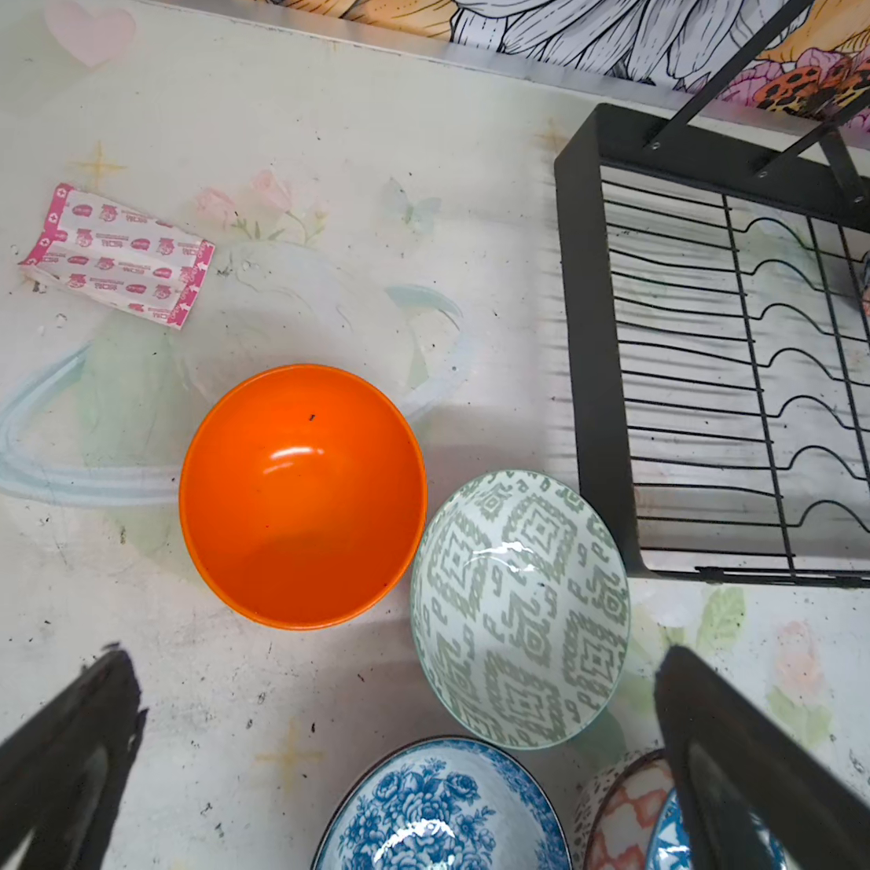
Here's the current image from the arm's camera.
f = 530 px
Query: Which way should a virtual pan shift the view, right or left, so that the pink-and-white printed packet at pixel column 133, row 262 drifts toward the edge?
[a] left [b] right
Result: [b] right
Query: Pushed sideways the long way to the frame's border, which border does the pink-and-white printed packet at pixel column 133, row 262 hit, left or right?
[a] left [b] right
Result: [b] right
